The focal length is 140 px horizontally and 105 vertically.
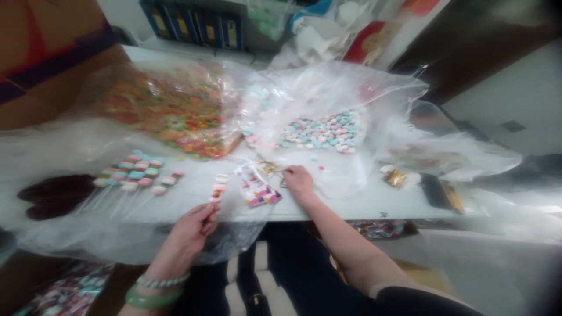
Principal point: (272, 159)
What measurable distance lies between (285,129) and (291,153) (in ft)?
0.407

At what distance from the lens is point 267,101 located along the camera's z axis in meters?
0.493

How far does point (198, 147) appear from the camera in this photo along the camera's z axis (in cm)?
43.1

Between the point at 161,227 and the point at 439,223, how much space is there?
1194 mm

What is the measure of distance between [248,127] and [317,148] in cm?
28.2

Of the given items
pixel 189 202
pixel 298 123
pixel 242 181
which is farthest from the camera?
pixel 298 123

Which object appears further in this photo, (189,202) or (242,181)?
(242,181)

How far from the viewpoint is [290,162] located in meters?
0.489

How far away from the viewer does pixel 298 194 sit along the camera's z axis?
368mm

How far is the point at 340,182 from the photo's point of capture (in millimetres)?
455

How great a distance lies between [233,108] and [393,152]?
0.627 m

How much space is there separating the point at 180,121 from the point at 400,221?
1145 mm

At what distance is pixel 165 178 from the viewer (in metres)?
0.374

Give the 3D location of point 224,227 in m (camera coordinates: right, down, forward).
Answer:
(-0.118, 0.220, 0.342)

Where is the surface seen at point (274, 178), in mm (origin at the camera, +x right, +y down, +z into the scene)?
(6, 79, 438)

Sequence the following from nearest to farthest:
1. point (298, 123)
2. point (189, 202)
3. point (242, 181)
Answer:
point (189, 202) < point (242, 181) < point (298, 123)

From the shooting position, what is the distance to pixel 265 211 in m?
0.373

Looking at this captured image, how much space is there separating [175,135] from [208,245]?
43.0 cm

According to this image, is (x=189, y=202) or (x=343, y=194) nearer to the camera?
(x=189, y=202)

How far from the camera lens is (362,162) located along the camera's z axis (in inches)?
21.02

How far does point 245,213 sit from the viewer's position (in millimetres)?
368

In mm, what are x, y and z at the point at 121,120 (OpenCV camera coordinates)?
(-469, -160, 432)

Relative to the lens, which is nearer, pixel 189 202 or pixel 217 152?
pixel 189 202
